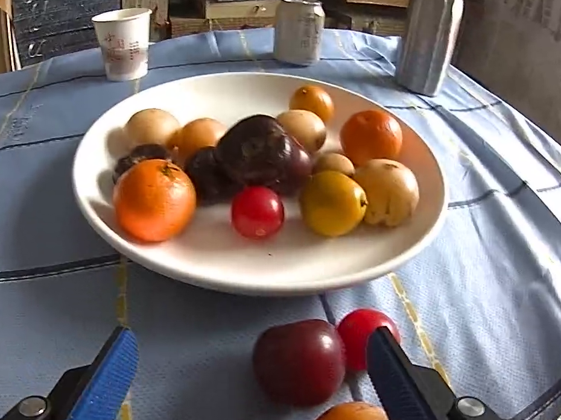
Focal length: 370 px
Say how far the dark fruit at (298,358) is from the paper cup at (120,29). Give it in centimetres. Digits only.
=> 40.2
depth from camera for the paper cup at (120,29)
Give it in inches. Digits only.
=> 14.3
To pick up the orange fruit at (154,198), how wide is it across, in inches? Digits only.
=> 1.7
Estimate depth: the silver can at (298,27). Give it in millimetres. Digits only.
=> 418
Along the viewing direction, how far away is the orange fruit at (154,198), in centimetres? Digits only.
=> 18.8
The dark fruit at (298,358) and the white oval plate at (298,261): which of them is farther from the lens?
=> white oval plate
